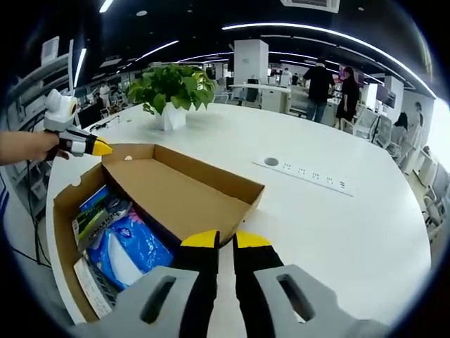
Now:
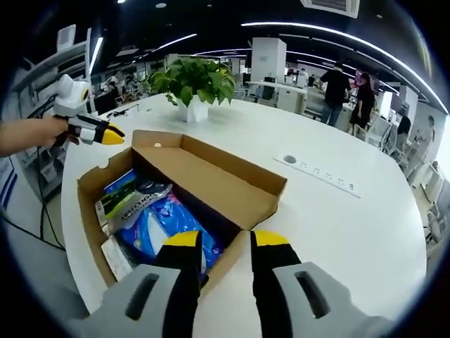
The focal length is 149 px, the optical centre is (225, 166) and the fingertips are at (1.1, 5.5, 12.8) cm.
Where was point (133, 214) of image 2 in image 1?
[98, 235]
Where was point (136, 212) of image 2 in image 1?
[100, 232]
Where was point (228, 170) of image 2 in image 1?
[200, 180]
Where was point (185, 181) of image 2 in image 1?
[151, 196]
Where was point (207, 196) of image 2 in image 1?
[174, 210]
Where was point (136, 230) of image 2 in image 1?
[101, 251]
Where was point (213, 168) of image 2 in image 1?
[185, 179]
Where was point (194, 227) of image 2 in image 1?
[156, 246]
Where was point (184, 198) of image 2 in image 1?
[144, 216]
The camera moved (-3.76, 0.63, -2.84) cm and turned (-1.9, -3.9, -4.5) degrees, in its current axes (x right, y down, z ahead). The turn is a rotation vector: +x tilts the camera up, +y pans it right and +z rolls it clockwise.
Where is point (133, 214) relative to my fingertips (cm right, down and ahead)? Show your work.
In image 1: (98, 235)
Lens distortion: too large to triangulate
Estimated depth ≈ 16.4 cm
Right of the camera ≈ -12.2 cm
Down from the camera ≈ 6.5 cm
From the fingertips = (right, down, depth) - fingertips = (-12.2, 6.5, 16.4) - (1.1, 5.5, 12.8) = (-13.3, 1.0, 3.6) cm
Between the fingers? no
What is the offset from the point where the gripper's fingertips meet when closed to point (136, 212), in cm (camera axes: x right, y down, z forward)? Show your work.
In image 1: (100, 232)
Lens distortion: too large to triangulate
Estimated depth ≈ 16.6 cm
Right of the camera ≈ -11.9 cm
Down from the camera ≈ 6.1 cm
From the fingertips = (right, down, depth) - fingertips = (-11.9, 6.1, 16.6) - (1.1, 5.5, 12.8) = (-13.0, 0.6, 3.8) cm
Between the fingers? no
